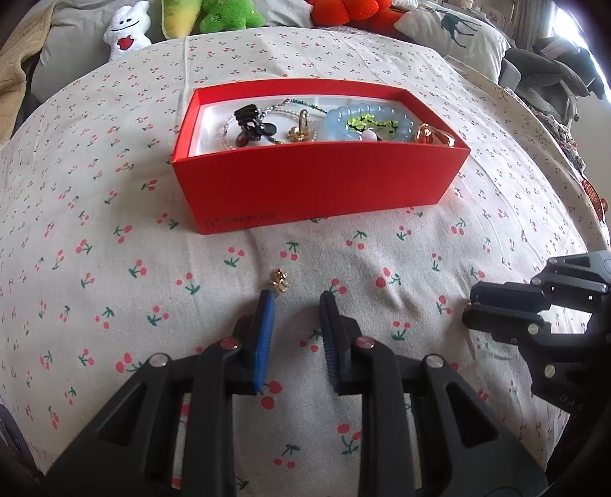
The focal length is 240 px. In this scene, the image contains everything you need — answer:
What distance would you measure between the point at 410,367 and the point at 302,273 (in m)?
0.074

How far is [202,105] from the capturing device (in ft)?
0.468

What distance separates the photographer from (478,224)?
0.489 ft

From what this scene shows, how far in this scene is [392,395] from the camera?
0.052 m

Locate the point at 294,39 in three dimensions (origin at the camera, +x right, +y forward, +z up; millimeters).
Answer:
(-1, 295, 346)

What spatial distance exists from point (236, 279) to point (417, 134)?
5.71 inches

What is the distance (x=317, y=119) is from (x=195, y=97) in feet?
0.286

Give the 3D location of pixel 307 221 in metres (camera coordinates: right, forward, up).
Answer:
(0.008, 0.142, 0.011)

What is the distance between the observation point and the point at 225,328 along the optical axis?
0.105 metres

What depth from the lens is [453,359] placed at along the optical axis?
98 millimetres

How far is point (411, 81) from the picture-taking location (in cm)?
31.6

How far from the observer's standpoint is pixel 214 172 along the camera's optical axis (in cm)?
9.9

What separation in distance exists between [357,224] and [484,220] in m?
0.123

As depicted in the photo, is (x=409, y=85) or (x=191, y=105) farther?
(x=409, y=85)

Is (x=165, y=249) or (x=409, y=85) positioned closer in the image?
(x=165, y=249)

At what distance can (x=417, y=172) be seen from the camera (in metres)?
0.126

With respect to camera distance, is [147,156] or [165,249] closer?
[165,249]
